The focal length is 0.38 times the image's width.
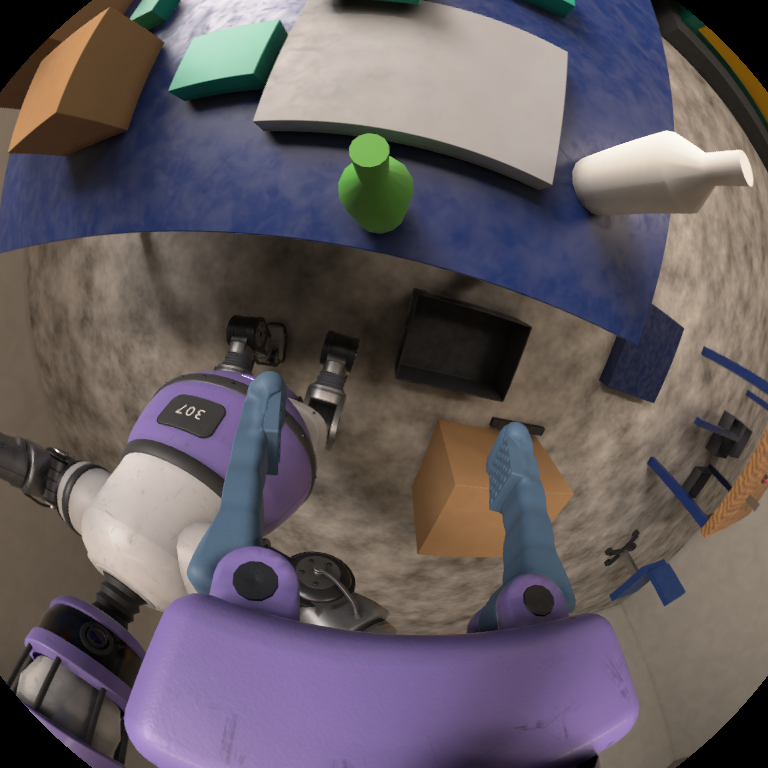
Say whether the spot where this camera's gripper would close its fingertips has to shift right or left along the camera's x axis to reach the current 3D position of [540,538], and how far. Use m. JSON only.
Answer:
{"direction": "right", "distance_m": 0.043}

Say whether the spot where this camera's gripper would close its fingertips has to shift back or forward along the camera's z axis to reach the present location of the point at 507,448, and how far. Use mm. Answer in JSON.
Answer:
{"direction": "back", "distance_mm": 18}

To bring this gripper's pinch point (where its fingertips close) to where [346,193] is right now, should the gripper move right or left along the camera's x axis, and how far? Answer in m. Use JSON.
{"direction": "left", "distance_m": 0.037}

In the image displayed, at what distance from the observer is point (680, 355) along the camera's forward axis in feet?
4.14

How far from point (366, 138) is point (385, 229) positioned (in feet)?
0.61

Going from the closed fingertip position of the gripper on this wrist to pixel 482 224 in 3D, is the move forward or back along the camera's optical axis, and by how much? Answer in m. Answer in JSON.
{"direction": "forward", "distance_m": 0.202}

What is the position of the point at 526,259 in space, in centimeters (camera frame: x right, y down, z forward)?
(20.2, -17.7, 35.3)

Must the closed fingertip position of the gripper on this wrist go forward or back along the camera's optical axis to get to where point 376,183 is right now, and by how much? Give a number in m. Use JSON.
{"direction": "forward", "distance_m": 0.041}

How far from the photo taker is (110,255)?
41.52 inches

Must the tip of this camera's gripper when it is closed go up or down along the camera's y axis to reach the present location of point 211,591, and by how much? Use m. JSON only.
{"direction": "down", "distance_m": 0.021}

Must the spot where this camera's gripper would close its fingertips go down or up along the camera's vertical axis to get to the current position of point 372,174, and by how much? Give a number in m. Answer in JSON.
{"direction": "up", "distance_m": 0.152}

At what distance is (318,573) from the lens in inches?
11.46

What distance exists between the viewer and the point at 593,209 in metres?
0.30

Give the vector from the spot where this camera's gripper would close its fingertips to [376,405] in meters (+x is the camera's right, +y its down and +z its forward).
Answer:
(-0.042, 0.087, 1.297)

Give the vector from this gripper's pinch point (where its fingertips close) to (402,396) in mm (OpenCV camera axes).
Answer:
(85, 42, 1275)

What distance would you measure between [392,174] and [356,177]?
2.9 cm

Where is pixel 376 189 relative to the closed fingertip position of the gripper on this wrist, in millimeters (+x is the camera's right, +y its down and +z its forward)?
(-11, -170, 57)

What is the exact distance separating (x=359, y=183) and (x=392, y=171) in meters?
0.03

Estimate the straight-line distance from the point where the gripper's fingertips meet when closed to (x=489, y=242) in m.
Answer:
0.33

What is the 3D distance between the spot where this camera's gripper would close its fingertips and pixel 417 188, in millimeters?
332
